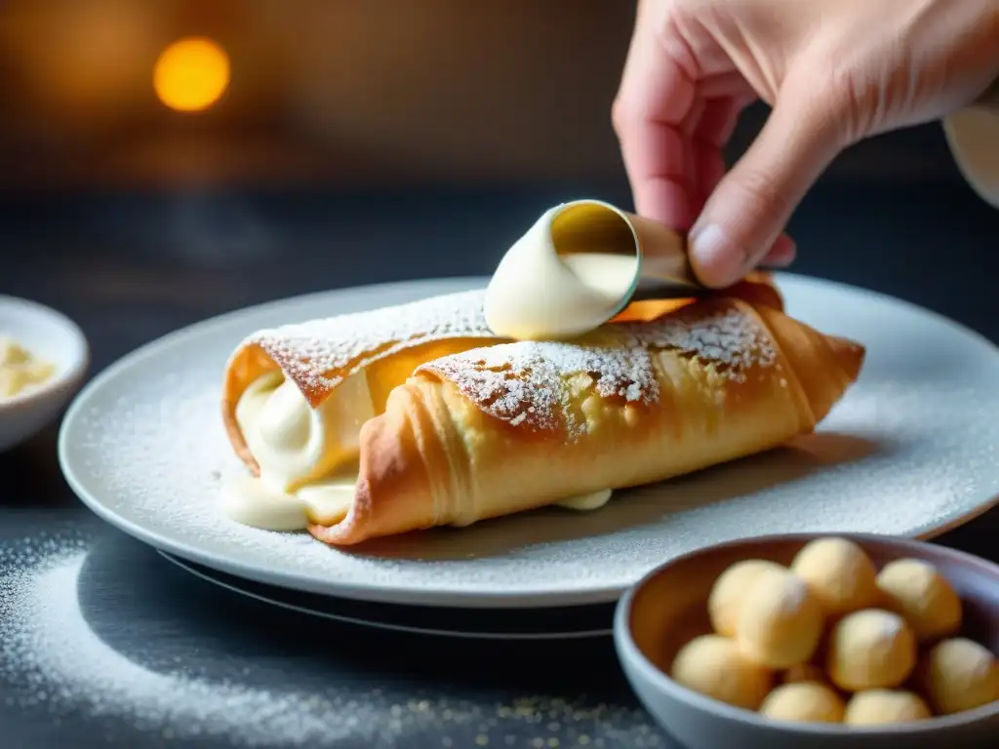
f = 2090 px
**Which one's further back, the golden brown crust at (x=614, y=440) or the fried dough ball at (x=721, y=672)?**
The golden brown crust

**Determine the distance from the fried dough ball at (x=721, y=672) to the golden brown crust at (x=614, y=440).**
16 centimeters

